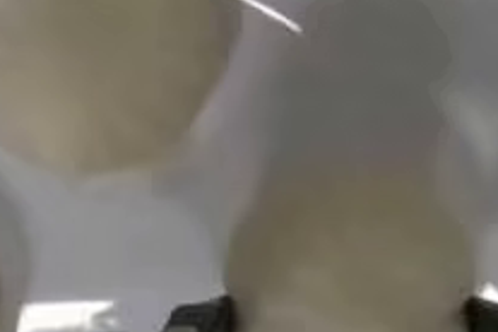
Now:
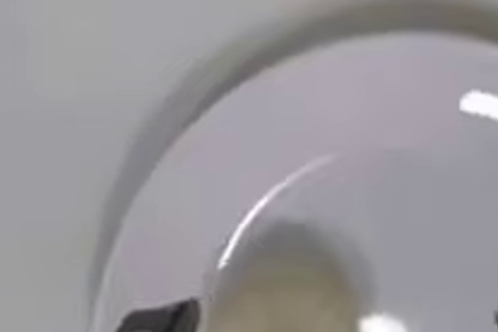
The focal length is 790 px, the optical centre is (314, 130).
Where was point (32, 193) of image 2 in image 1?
out of view
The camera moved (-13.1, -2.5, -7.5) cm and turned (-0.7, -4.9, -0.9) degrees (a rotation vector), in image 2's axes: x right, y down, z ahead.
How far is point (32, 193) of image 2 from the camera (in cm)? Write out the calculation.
In image 1: out of view, so can't triangulate
Estimated depth ≈ 36.9 cm
